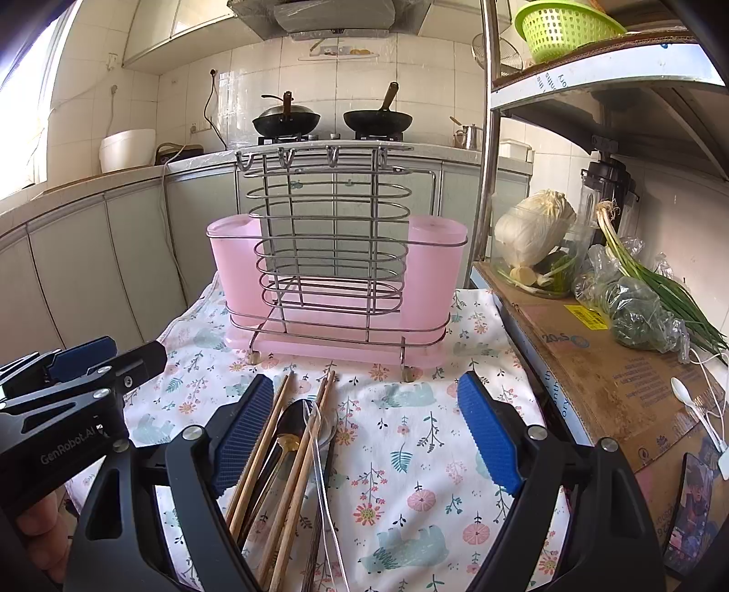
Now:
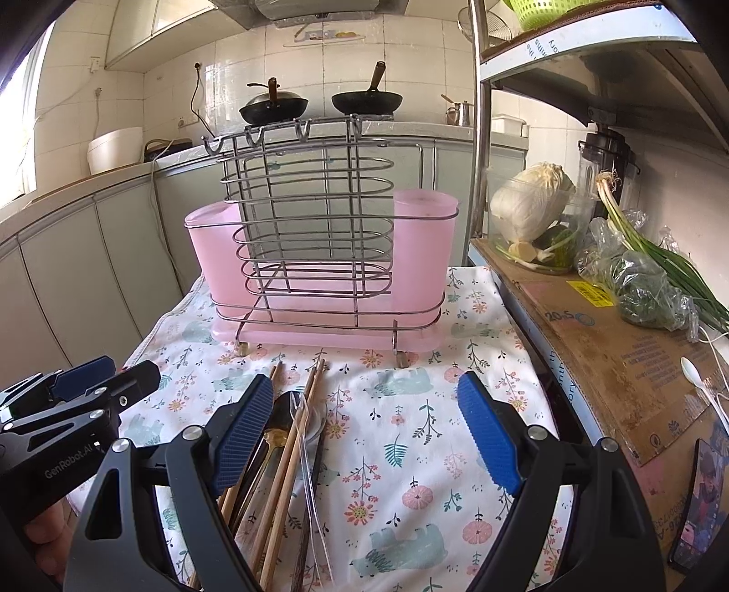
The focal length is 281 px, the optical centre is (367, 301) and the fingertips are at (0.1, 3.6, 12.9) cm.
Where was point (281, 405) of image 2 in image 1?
[293, 412]
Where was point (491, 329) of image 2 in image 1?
[491, 349]
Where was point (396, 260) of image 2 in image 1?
[407, 281]
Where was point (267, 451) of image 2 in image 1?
[280, 454]
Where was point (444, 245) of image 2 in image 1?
[452, 269]
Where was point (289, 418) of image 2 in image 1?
[302, 424]
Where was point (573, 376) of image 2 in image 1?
[567, 394]
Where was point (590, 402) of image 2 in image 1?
[582, 418]
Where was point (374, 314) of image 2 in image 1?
[384, 330]
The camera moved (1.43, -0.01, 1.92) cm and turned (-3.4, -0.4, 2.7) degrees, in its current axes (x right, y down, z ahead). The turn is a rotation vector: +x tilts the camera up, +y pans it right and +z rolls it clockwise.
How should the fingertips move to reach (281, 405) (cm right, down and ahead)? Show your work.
Match in image 1: (293, 412)
Lens distortion: too large to triangulate
Depth by eye: about 23.8 cm
Right of the camera: about -7.9 cm
Down from the camera: about 9.6 cm
Offset = (right, down, depth) - fingertips = (-7.9, 9.6, 23.8) - (0.1, 3.6, 12.9) = (-8.0, 6.0, 10.9) cm
Between the fingers? no
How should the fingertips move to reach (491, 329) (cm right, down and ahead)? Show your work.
Match in image 1: (491, 349)
Lens distortion: small
Without the rotation = (491, 349) rotated by (3.4, 0.4, -2.7) degrees = (494, 326)
Shift in x = 494 - 491 = 3 px, too small to triangulate
Depth by eye: about 31.8 cm
Right of the camera: about 15.2 cm
Down from the camera: about 3.5 cm
Offset = (right, down, depth) - fingertips = (15.2, 3.5, 31.8) - (0.1, 3.6, 12.9) = (15.1, -0.1, 18.9) cm
Between the fingers? no
